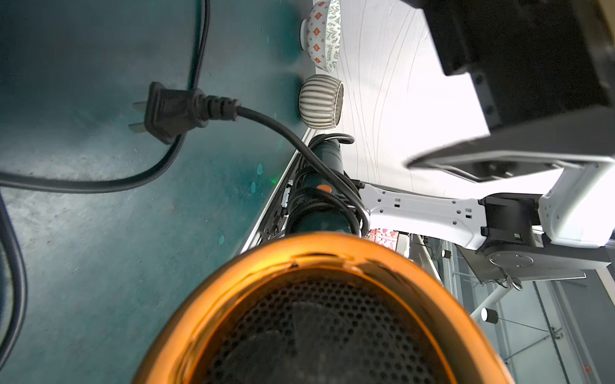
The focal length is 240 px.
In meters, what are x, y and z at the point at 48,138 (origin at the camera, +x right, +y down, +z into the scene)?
(-0.137, -0.027, 0.136)

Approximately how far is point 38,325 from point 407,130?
69.3 centimetres

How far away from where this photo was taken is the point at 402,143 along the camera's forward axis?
678mm

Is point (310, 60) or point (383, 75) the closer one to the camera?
point (310, 60)

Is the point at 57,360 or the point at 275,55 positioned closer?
the point at 57,360

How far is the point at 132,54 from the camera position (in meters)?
0.166

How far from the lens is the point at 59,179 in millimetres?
144

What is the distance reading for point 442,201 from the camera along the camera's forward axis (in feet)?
1.336

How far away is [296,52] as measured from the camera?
422 millimetres

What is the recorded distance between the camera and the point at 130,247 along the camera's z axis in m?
0.194

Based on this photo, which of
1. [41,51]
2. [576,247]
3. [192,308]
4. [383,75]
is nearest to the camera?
[192,308]

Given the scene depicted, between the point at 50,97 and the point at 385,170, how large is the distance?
0.742 metres

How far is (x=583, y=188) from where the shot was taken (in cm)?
26.5

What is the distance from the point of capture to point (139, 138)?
18.3cm

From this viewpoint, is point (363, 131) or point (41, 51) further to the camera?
point (363, 131)

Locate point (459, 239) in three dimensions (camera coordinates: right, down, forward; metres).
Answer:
(0.250, 0.072, 0.392)

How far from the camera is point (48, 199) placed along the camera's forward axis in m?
0.142

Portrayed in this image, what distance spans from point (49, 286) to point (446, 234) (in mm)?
455

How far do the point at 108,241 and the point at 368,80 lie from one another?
58.0 centimetres

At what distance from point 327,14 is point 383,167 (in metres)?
0.474

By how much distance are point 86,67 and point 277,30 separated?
0.266 meters

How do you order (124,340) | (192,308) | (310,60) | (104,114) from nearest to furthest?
(192,308)
(104,114)
(124,340)
(310,60)

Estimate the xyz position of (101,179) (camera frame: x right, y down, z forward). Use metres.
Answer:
(-0.132, -0.008, 0.164)
